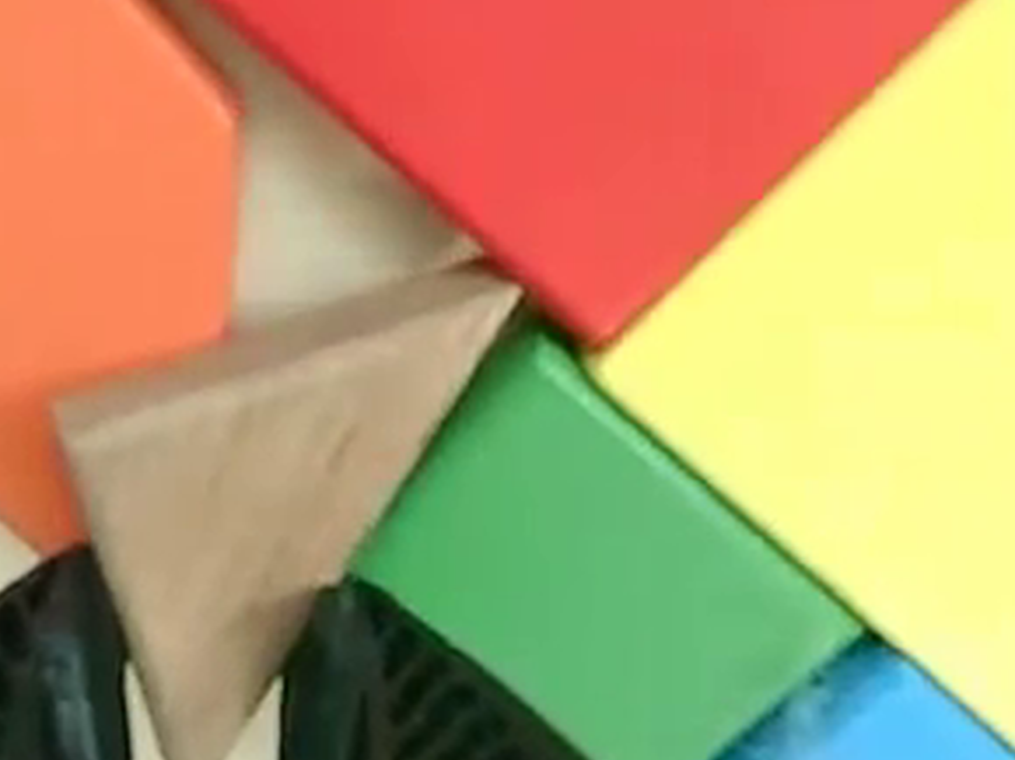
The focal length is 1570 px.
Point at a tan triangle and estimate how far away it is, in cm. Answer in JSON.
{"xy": [260, 467], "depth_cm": 11.6}
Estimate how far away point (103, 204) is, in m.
0.115
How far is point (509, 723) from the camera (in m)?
0.103
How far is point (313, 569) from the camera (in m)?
0.120
